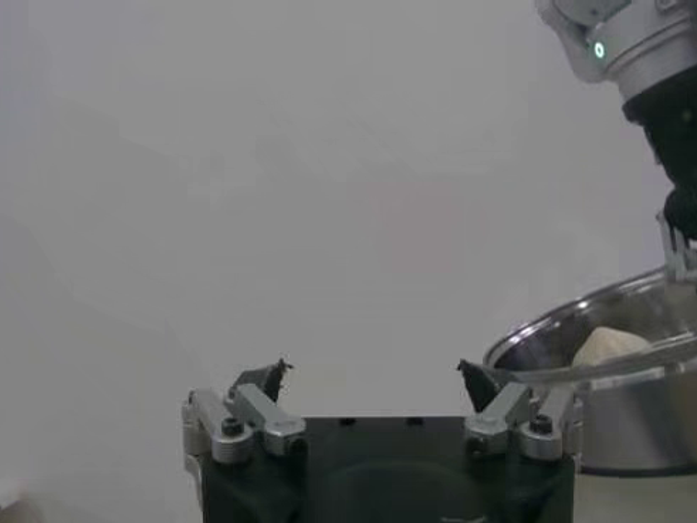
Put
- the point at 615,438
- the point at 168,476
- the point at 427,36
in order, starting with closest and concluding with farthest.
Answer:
the point at 615,438
the point at 168,476
the point at 427,36

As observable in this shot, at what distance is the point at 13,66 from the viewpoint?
654 millimetres

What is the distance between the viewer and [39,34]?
657 millimetres

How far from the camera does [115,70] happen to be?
669 millimetres

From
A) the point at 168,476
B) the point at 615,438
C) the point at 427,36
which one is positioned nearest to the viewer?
the point at 615,438

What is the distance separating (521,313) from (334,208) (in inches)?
13.02

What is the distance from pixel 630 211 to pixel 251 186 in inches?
23.70

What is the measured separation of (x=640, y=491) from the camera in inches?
11.04

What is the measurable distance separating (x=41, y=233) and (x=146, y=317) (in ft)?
0.610

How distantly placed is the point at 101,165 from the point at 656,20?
658 mm

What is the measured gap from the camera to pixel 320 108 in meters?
0.707

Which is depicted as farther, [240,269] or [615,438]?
[240,269]

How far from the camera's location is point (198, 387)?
0.656 meters

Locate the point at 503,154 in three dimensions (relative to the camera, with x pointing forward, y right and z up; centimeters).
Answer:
(74.0, 24.5, 17.0)

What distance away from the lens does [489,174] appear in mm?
735

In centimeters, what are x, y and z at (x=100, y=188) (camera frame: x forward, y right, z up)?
(65.8, -35.2, 10.4)

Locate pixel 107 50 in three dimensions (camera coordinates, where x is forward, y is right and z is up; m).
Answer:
(0.669, -0.348, 0.304)

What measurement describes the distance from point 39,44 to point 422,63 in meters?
0.561

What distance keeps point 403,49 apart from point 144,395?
0.643 metres

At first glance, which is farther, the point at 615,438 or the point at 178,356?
the point at 178,356

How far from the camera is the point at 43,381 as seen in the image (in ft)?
2.077

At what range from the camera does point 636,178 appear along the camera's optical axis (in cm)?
75.6
